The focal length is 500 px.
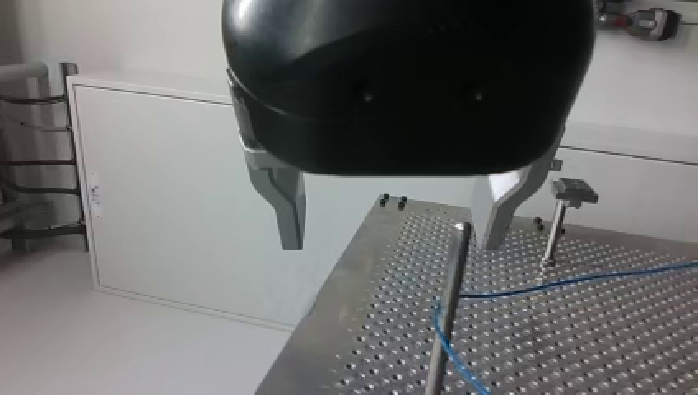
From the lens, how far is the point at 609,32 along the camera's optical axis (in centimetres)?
127.3

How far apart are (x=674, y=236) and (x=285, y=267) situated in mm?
1013

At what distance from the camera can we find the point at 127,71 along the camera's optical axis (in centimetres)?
160.0

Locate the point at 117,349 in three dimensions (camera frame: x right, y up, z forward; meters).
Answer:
(-0.685, -0.395, 1.452)

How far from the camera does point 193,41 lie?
156.7cm

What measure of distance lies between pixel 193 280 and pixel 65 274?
1.805 ft

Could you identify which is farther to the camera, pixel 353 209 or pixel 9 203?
pixel 9 203

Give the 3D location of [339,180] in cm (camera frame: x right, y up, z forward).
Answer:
(-4.0, 8.9, 134.2)

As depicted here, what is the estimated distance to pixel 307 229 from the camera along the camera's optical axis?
4.676ft

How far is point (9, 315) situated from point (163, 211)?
59.1cm

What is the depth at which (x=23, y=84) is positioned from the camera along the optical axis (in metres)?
1.717

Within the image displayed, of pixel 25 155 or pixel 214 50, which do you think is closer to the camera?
pixel 214 50

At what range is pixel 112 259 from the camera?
5.414ft

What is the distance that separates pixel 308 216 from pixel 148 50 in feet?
2.561

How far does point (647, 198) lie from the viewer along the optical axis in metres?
1.165

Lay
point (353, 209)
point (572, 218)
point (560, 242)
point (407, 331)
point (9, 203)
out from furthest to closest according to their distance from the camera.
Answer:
point (9, 203) → point (353, 209) → point (572, 218) → point (560, 242) → point (407, 331)

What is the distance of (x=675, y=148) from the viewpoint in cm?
118.3

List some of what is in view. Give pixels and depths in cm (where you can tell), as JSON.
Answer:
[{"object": "cable", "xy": [567, 282]}, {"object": "T-headed post", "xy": [573, 191], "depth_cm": 56.8}, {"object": "upright post", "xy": [445, 321], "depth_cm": 34.7}]
